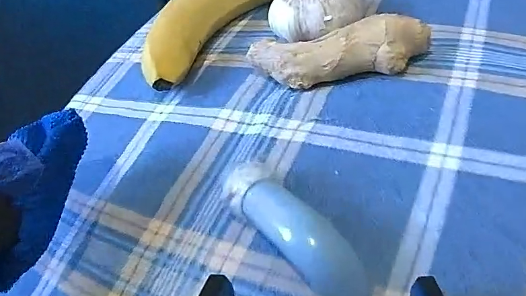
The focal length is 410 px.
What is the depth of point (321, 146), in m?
0.179
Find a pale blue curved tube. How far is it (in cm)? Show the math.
Position in the image: (293, 227)
Opposite edges: (282, 254), (321, 215)
Size in the image = sqrt((321 - 282)**2 + (254 - 215)**2) = 55 px
True size ~ 1.8 cm
Depth = focal length * true size / size in the image = 410 * 1.8 / 55 = 13.4 cm
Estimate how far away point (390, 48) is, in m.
0.187
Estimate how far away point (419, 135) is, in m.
0.172
